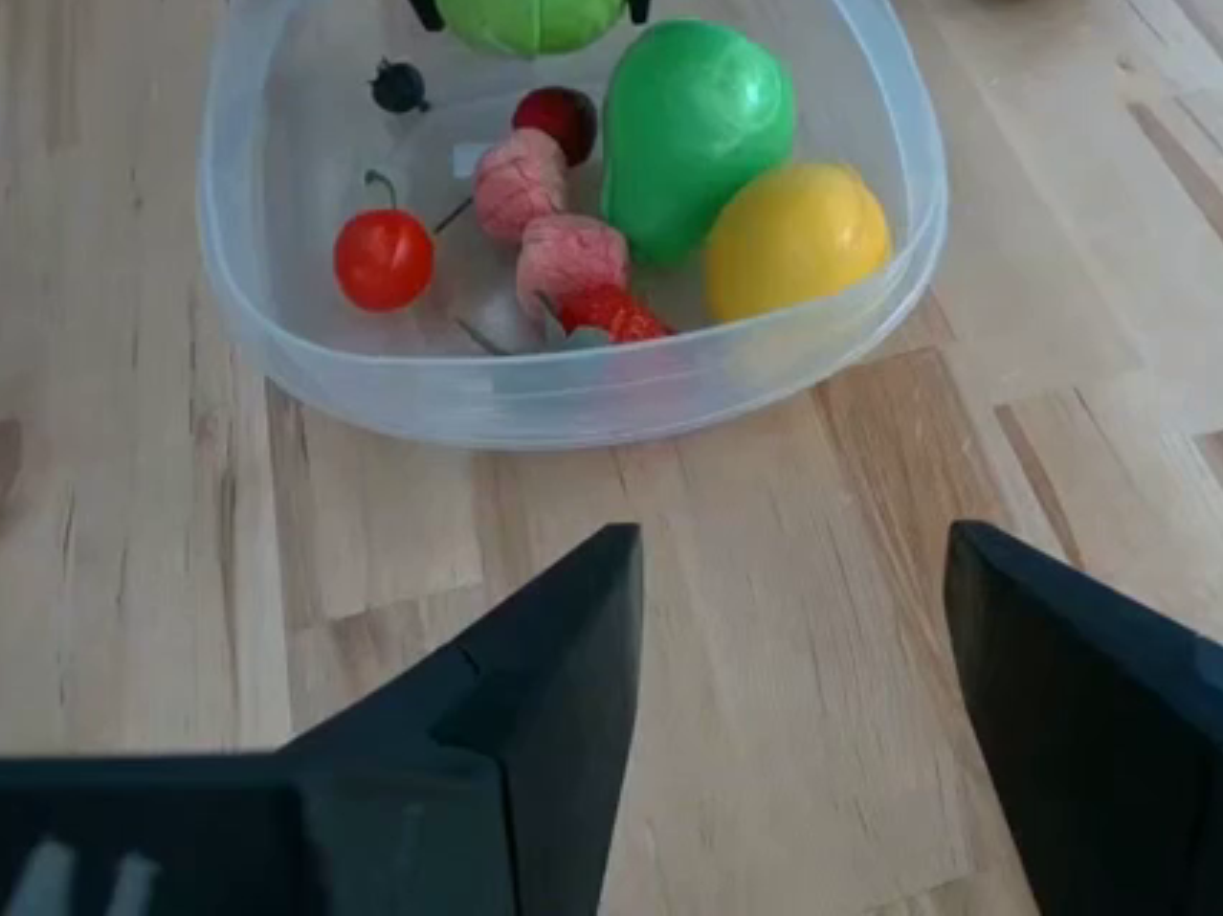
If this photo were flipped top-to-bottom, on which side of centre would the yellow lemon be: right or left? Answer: right
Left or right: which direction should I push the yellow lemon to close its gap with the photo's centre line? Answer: left
